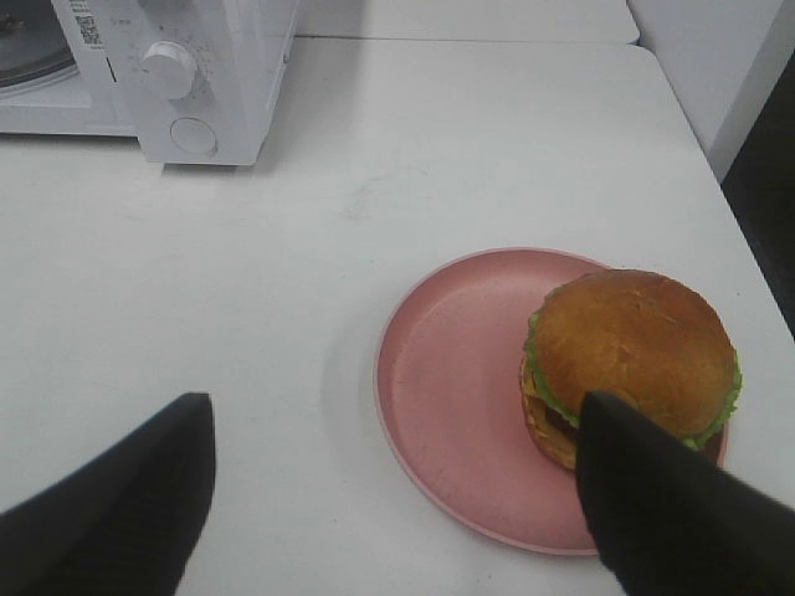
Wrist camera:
<question>can u tell if the pink plate at [447, 386] is left or right of gripper
Answer in a sentence.</question>
<answer>Relative to the end effector, the pink plate at [447, 386] falls on the right.</answer>
<question>How far to go forward till I'm level with the pink plate at [447, 386]? Answer in a sentence.</question>
<answer>Depth-wise, along the approach, the pink plate at [447, 386] lies in front of the fingers by 23.4 cm.</answer>
